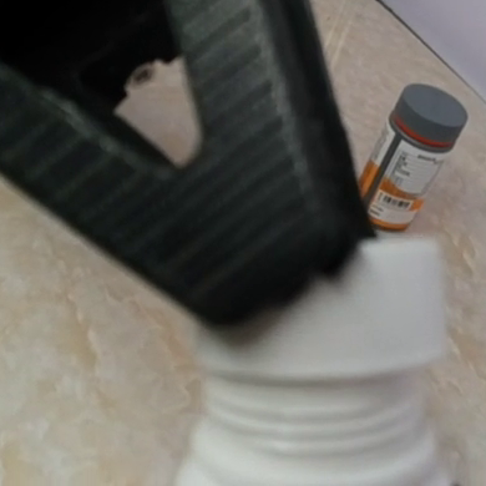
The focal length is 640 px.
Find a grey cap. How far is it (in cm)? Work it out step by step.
Location: (430, 112)
Opposite edges: (398, 99), (460, 131)
Apparent size = √((460 − 398)² + (131 − 99)²) = 70 px
Actual size ≈ 4.9 cm
Depth = focal length × actual size ÷ apparent size = 640 × 4.9 ÷ 70 = 44.8 cm
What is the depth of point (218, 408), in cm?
6.5
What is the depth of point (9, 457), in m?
0.281
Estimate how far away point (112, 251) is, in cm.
5.9
